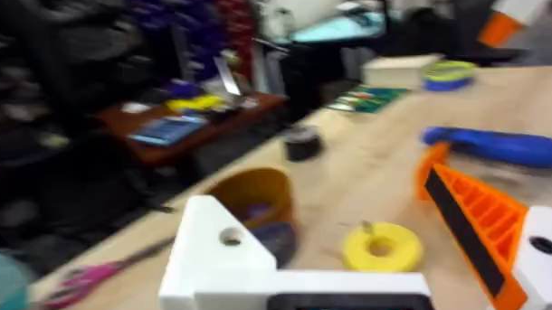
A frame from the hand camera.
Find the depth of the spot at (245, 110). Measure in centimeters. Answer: Looks like 158.4 centimeters.
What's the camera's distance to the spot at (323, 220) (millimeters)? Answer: About 510 millimeters from the camera.
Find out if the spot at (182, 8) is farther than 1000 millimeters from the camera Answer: Yes
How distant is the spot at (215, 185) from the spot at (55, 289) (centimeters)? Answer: Just about 31.9 centimeters.
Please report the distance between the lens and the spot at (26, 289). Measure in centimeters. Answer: It's about 47.2 centimeters away.
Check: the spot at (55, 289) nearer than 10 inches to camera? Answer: No
